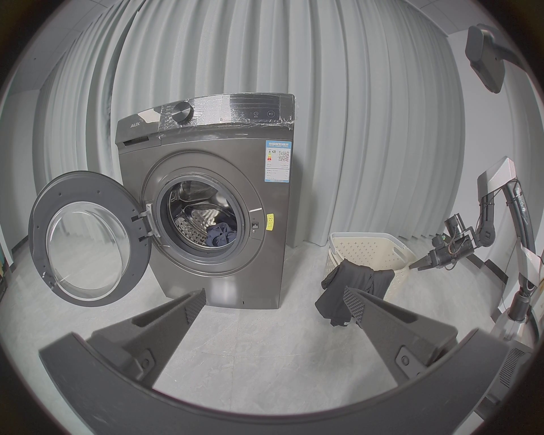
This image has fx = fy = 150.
Determine whether pixel (330, 264) is positioned at a distance of less than 100 cm from the camera.
yep

Camera-wise, pixel (150, 275) or pixel (353, 153), which is closer? Use a full sentence.
Measured from the camera, the closer of pixel (150, 275) and pixel (353, 153) is pixel (150, 275).

Is pixel (177, 272) further back in the scene than pixel (261, 109)?
yep

Is it pixel (186, 251) or pixel (155, 113) that's farther from the camera? Use a full sentence.
Of the two, pixel (186, 251) and pixel (155, 113), the farther is pixel (186, 251).

How far are pixel (186, 251) and pixel (177, 272) from each other? Use a full sentence.
A string stretched from pixel (186, 251) to pixel (177, 272) would measure 13.1 cm.

how far away is pixel (150, 275) from pixel (261, 109)
Use a full sentence.
The vector from pixel (261, 109) to pixel (150, 275) has a length of 108.2 cm.

